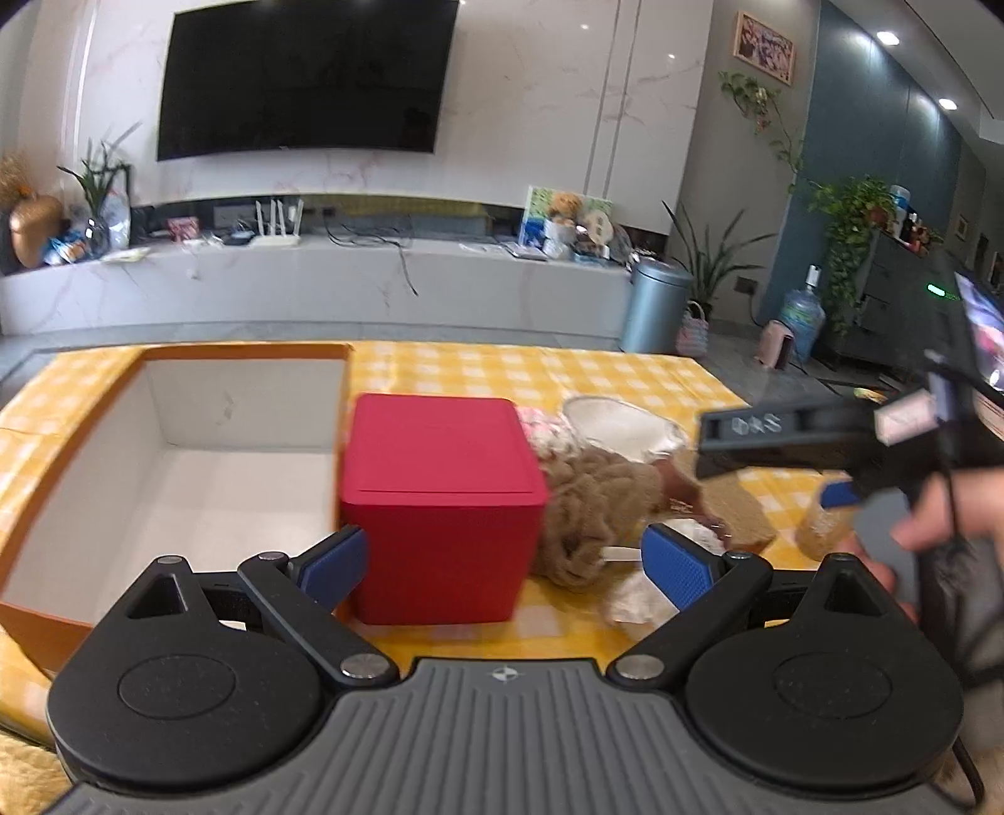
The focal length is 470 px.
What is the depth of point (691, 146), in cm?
176.9
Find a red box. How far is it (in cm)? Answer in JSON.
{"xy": [444, 485], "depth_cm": 24.4}
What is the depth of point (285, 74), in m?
1.206
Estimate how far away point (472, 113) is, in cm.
153.5
